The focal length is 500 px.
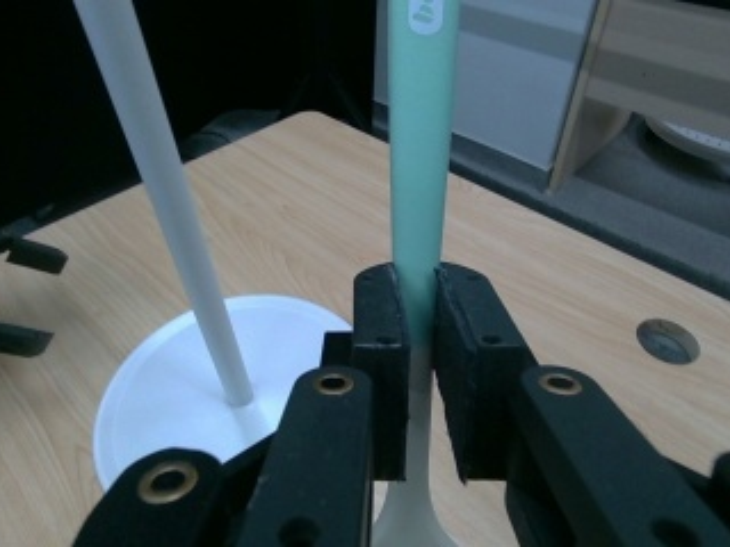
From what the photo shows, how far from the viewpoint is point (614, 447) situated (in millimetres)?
56

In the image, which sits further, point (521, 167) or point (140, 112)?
point (521, 167)

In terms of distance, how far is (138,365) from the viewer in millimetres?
392

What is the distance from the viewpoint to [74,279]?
478 millimetres

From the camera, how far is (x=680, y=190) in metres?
1.593

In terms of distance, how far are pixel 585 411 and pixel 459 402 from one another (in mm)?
23

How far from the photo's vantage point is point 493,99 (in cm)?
157.0

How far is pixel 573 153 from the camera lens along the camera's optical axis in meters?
1.571

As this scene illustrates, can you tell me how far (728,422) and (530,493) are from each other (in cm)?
38.4

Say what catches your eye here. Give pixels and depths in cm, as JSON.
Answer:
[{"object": "handle", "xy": [420, 147], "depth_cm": 8.7}, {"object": "dark round grommet", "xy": [669, 340], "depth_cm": 41.5}, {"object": "pole", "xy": [165, 194], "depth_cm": 23.1}]

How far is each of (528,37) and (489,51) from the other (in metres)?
0.135

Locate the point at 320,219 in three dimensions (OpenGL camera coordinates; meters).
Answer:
(-0.048, 0.058, -0.539)

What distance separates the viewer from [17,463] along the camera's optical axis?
0.344 metres

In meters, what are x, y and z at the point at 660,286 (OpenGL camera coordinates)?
(0.279, -0.012, -0.460)

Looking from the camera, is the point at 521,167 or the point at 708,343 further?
the point at 521,167

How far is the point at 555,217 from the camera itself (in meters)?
1.514

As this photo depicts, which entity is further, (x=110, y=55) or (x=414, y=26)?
(x=110, y=55)

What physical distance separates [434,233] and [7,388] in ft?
1.393
